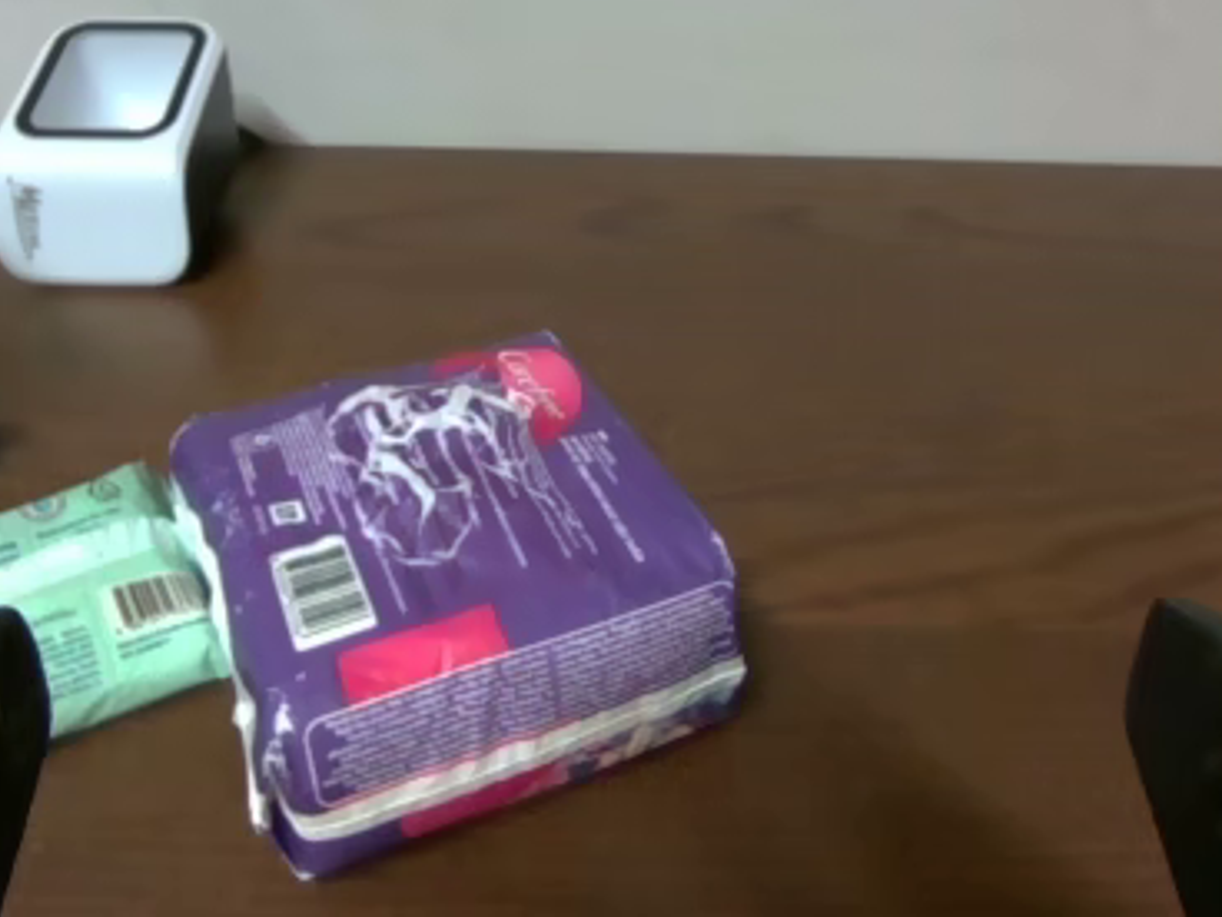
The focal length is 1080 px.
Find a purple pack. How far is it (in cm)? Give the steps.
Position in the image: (473, 586)
Edges: (235, 652), (715, 532)
Span in the image = √((715 - 235)² + (652 - 532)²) = 495 px
Actual span ≈ 11.7 cm
Depth = focal length × actual span / span in the image = 1080 × 11.7 / 495 = 25.5 cm
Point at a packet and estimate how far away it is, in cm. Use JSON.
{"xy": [74, 556], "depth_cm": 29.0}
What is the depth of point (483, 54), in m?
0.590
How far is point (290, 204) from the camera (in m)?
0.553
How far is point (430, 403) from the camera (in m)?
0.297
